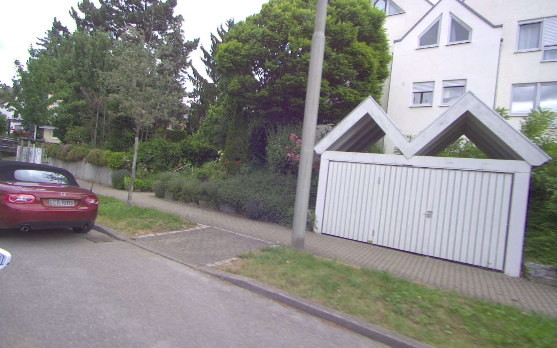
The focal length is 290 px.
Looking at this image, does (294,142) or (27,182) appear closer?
(27,182)

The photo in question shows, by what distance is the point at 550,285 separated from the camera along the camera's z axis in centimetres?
573

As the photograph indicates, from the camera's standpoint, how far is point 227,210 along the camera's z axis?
33.7 feet

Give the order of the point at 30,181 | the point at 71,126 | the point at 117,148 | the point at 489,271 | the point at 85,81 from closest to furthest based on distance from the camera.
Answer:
the point at 30,181, the point at 489,271, the point at 117,148, the point at 71,126, the point at 85,81

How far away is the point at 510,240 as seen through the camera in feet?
20.0

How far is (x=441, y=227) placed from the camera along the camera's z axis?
6798mm

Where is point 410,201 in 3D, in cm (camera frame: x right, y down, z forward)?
(326, 49, 714)

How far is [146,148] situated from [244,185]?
7.77 metres

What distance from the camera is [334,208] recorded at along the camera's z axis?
815 cm

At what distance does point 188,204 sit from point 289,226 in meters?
4.59

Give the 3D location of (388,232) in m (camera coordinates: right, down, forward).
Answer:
(2.79, 1.25, 7.37)

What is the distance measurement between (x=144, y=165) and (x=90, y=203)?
33.0ft

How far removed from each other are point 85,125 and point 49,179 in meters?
16.6

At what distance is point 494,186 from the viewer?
6.31 meters

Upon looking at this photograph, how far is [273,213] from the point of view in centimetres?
905

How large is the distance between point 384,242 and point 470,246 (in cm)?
186

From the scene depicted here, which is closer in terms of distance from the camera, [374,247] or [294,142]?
[374,247]

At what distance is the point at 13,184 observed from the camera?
4.64 m

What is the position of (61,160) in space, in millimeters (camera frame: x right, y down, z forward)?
(-12279, -1174, 16143)

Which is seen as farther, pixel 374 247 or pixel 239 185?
pixel 239 185

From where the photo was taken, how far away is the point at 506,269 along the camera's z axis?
6093 mm

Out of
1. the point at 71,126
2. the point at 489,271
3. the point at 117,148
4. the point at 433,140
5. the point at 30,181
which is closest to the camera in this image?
the point at 30,181

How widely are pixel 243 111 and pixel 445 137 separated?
24.5ft
